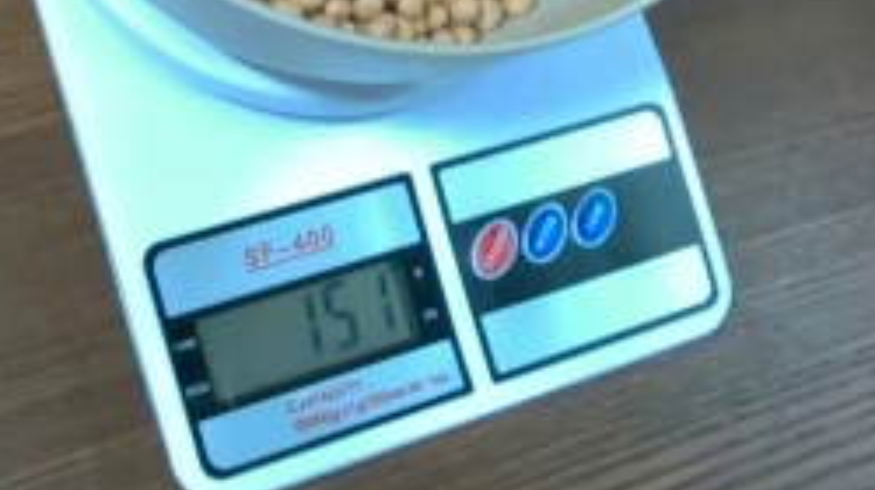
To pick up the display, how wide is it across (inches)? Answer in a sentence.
The breadth of the display is about 0.8 in.
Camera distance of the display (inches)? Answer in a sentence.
The z-distance from the camera to the display is 10.5 in.
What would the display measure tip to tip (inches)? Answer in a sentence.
Physically, the display is about 2.0 in in length.
